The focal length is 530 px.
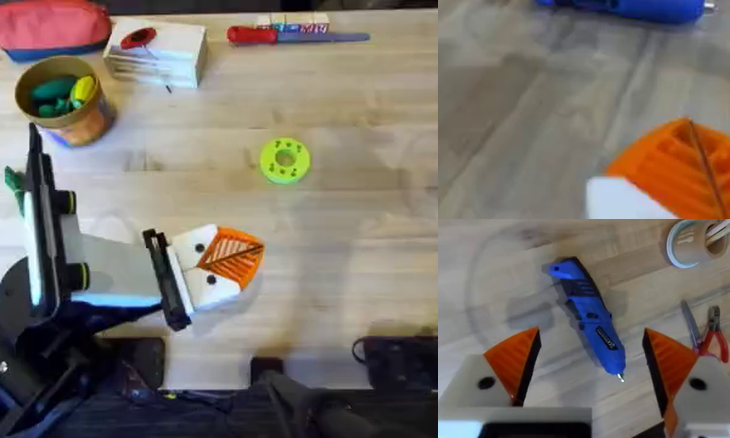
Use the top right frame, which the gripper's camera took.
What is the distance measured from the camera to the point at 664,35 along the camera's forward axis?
2.080 ft

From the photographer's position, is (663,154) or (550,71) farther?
(550,71)

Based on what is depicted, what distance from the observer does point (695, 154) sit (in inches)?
5.83

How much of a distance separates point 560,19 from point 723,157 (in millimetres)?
512

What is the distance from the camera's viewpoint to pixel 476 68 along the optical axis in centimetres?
53.1

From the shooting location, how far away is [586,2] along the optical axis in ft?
2.115

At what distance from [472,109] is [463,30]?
0.488 ft

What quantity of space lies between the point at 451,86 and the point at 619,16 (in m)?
0.250

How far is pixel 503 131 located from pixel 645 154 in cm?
32.1

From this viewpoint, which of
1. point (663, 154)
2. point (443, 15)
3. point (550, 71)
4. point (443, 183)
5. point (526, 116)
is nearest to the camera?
point (663, 154)

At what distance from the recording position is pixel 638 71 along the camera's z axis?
561 mm

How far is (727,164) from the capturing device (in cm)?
14.4

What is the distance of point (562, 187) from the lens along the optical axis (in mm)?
409

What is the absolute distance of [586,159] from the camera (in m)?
0.438

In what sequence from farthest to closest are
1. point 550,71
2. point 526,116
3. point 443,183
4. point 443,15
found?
point 443,15 > point 550,71 > point 526,116 > point 443,183

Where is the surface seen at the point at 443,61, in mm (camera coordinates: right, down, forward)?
(-143, -49, 535)

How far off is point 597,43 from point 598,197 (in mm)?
487

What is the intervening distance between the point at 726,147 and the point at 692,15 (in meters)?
0.516

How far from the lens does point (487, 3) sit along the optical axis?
65.3 cm

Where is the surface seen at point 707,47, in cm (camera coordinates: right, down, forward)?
(14.1, -7.1, 62.1)

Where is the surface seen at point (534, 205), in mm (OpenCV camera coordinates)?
(-37, 70, 389)

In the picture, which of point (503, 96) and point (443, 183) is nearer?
point (443, 183)
